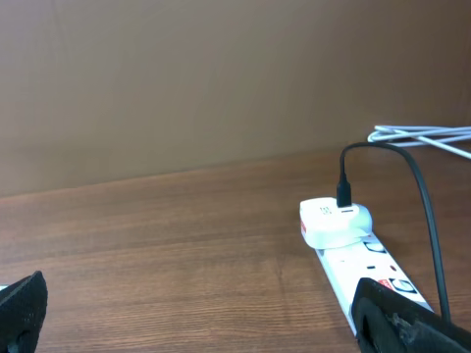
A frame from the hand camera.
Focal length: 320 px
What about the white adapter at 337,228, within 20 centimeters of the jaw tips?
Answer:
No
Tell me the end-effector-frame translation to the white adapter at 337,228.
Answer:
Right: 13.7 centimeters, down: 11.2 centimeters and forward: 19.9 centimeters
